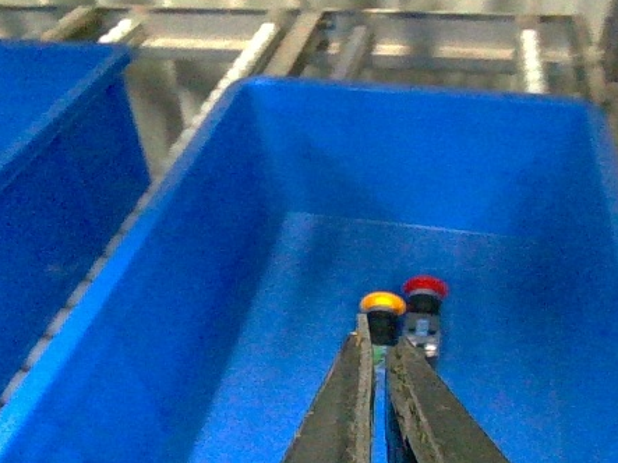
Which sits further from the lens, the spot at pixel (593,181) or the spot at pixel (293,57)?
Seen from the camera, of the spot at pixel (293,57) and the spot at pixel (593,181) the further one is the spot at pixel (293,57).
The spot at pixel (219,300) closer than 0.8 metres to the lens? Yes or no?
Yes.
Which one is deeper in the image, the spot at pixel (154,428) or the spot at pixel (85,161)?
Of the spot at pixel (85,161) and the spot at pixel (154,428), the one with the larger depth is the spot at pixel (85,161).
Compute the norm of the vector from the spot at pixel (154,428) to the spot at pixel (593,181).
From the spot at pixel (154,428) to the spot at pixel (593,181) it is 0.402 metres.
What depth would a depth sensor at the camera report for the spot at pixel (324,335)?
The spot at pixel (324,335) is at a depth of 0.518 metres.
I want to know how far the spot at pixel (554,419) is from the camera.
The range from the camera to the spot at pixel (554,419) is 0.434 metres.
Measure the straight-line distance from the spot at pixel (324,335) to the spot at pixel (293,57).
Between the spot at pixel (324,335) and the spot at pixel (293,57), the distance is 0.509 metres.
